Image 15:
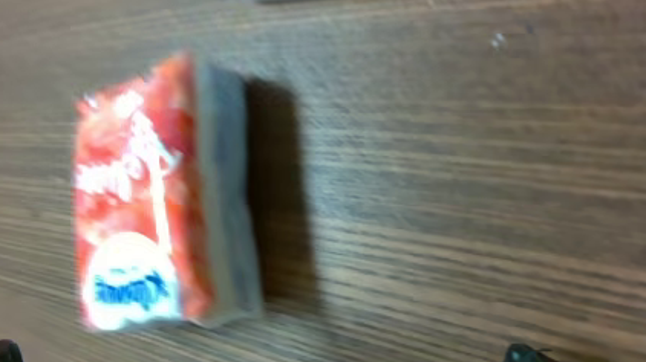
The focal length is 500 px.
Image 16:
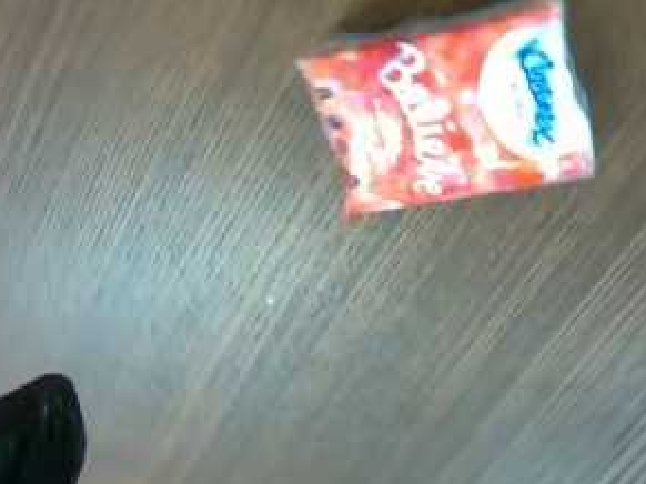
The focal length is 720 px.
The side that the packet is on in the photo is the right.
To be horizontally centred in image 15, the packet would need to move right.
